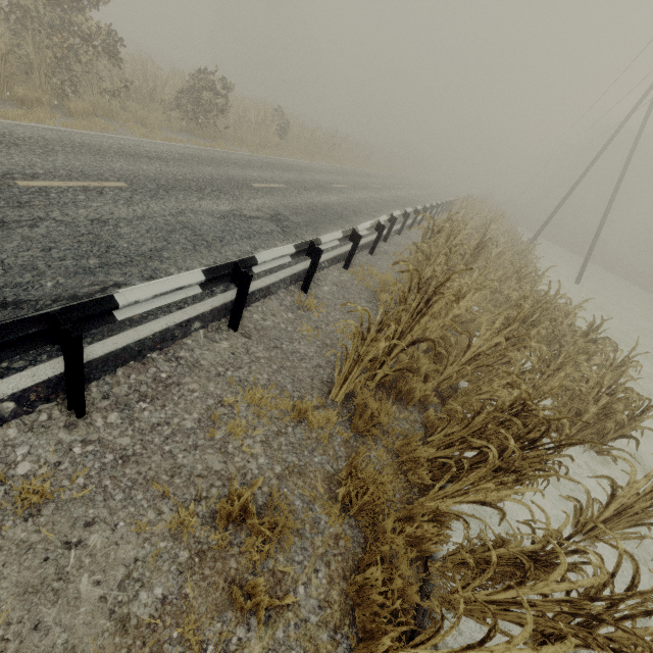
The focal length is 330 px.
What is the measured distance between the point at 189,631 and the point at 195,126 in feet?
55.2

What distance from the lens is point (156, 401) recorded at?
10.6 ft

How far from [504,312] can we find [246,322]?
546 centimetres

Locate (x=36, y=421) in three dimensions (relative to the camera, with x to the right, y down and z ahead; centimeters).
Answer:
(-235, 77, 264)

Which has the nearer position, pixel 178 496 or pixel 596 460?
pixel 178 496

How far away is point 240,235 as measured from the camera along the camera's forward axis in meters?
6.64

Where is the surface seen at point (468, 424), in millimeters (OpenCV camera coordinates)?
(1594, 1103, 3656)

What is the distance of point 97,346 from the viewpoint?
130 inches

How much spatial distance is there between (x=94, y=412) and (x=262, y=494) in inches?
65.0

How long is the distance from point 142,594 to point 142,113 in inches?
598

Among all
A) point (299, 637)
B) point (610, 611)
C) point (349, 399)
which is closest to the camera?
point (299, 637)

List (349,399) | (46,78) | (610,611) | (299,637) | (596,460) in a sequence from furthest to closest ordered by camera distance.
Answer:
(46,78) → (596,460) → (349,399) → (610,611) → (299,637)

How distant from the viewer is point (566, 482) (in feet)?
17.5

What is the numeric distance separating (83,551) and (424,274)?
657 centimetres

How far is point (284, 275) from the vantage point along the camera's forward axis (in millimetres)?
6070

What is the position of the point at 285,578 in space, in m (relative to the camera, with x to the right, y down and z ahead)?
(-0.31, 1.88, 2.44)

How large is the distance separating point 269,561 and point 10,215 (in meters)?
5.27

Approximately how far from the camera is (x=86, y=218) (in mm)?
4926

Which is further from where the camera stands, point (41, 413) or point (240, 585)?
point (41, 413)

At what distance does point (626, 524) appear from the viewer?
12.6 ft

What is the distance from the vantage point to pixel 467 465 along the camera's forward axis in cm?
317

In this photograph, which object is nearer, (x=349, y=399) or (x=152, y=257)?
(x=349, y=399)
